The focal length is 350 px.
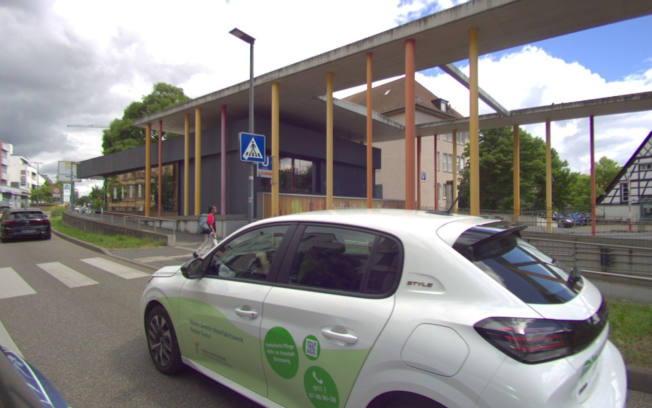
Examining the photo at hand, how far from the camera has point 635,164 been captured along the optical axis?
155 feet

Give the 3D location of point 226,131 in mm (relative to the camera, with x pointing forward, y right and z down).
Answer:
(17458, -4941, -3493)

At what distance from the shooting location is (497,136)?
30.3 meters

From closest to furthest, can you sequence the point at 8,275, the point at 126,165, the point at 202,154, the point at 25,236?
the point at 8,275
the point at 25,236
the point at 202,154
the point at 126,165

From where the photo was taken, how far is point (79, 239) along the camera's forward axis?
15.0 m

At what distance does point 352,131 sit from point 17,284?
18293 mm

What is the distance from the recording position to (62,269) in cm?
863

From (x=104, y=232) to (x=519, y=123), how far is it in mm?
22345

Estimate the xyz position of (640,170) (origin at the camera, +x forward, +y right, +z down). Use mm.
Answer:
(46749, 40461, -4167)

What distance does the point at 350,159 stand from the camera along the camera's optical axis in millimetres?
22065

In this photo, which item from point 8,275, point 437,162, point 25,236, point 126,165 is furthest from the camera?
point 437,162

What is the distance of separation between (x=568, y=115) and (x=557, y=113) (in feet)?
2.84

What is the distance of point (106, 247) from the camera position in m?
12.5

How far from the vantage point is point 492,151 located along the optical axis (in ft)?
97.7

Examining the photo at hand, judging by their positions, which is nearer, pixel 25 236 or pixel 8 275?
pixel 8 275

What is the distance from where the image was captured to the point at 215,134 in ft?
59.2

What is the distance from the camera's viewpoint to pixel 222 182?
16884 mm

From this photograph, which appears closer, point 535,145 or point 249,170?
point 249,170

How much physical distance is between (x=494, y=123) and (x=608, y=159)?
193 ft

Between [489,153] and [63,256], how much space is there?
97.5ft

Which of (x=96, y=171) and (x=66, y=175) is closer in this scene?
(x=96, y=171)

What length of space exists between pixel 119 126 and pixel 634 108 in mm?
51146

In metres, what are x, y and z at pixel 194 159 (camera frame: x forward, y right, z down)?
(19.29, -7.28, -2.41)
